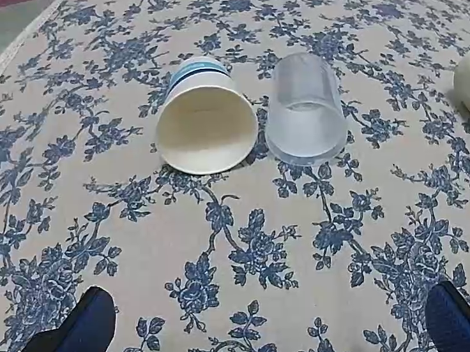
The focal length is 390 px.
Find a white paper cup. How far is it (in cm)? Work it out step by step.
Position in the image: (206, 129)
Edge pixels: (157, 148), (240, 92)
Apparent size = √((240 - 157)² + (148 - 92)²) = 100 px
True size ≈ 6.9 cm
Distance from the camera = focal length × true size / apparent size = 390 × 6.9 / 100 = 26.9 cm
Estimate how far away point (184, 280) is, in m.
0.222
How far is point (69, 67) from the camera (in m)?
0.396
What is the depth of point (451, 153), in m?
0.317
